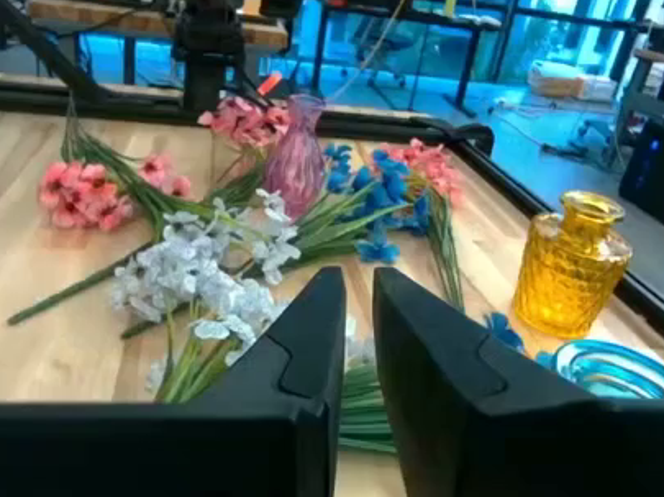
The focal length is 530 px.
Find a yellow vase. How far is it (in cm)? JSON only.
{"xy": [577, 251], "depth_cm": 37.4}
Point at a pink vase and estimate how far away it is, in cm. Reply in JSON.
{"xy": [294, 177], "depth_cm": 50.2}
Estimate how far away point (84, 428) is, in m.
0.03
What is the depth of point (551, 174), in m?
3.37
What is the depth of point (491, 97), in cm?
473.6
